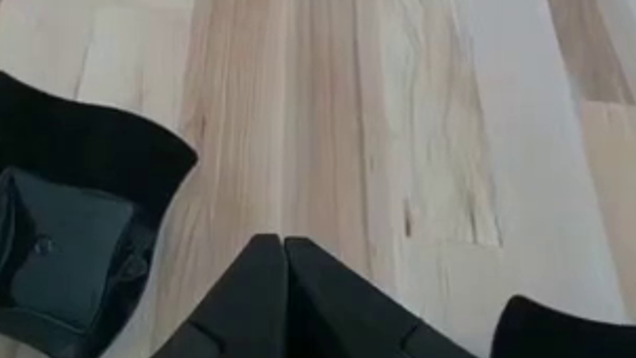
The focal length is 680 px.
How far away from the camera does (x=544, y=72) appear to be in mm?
336

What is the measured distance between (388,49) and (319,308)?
0.256 meters

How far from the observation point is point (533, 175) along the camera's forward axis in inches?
11.98

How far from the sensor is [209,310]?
77 mm

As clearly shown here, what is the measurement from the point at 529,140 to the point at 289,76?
108 millimetres

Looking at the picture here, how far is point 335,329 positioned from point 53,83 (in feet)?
0.778

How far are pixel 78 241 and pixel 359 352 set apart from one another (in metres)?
0.196

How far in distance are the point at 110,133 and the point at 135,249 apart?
4.4cm

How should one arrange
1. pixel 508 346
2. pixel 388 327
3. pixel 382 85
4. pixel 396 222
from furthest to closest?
1. pixel 382 85
2. pixel 396 222
3. pixel 508 346
4. pixel 388 327

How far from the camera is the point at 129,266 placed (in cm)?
24.3

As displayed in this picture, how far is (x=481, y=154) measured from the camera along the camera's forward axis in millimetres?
304

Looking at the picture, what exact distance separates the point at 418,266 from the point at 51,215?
14.1 centimetres

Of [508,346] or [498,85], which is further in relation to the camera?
[498,85]

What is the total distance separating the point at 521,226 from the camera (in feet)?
0.952

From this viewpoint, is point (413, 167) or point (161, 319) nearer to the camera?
point (161, 319)

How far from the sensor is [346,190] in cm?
28.1

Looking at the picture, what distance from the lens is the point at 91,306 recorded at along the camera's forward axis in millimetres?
233

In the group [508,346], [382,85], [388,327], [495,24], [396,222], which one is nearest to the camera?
[388,327]

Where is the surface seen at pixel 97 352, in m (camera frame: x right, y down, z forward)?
(-0.074, 0.059, 0.223)

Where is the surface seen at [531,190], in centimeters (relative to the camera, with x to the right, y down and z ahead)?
(8.7, 0.4, 30.0)

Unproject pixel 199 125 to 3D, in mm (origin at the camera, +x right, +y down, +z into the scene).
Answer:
(-50, -22, 281)

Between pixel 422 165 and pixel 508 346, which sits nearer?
pixel 508 346

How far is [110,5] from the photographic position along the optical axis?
11.90 inches
